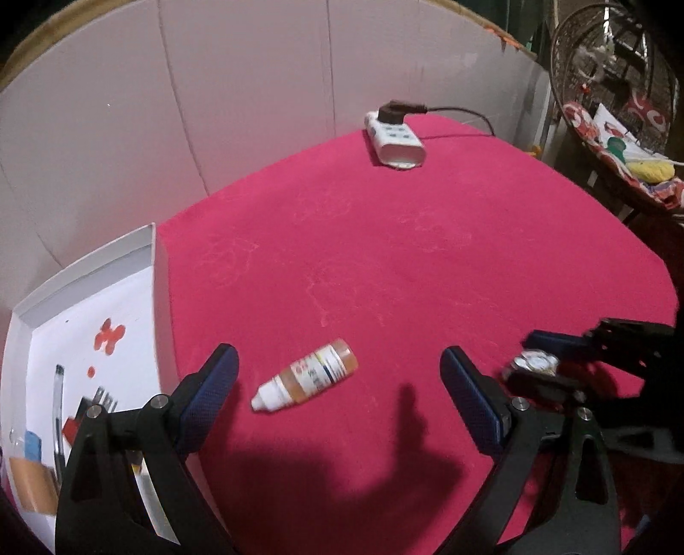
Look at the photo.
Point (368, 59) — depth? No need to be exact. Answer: 0.27 m.
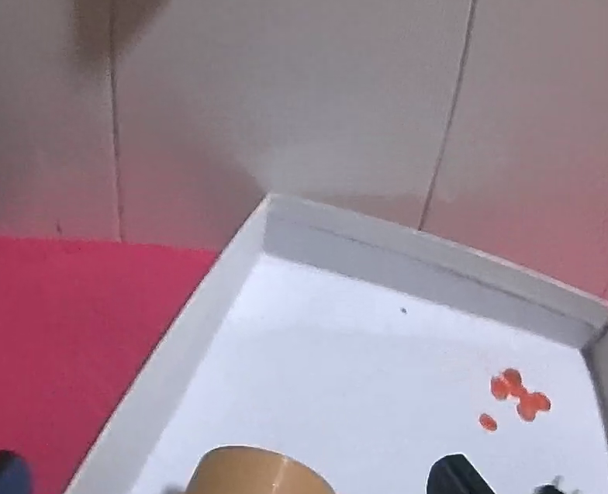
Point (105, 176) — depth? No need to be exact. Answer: 0.27 m.
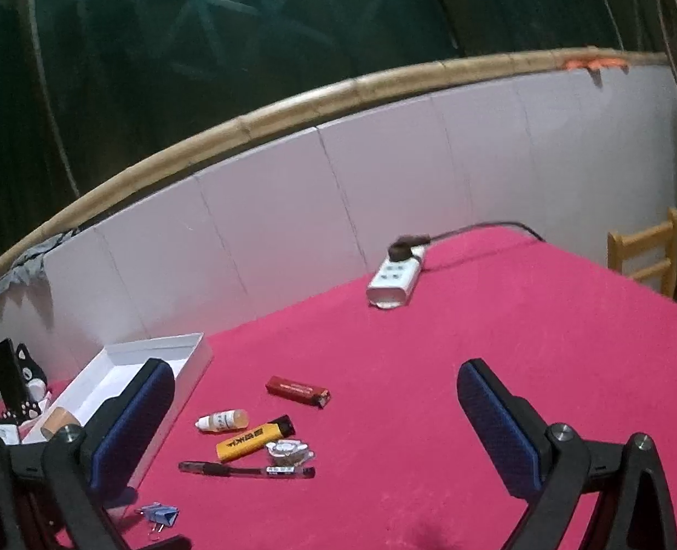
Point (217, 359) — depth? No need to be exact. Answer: 0.45 m.
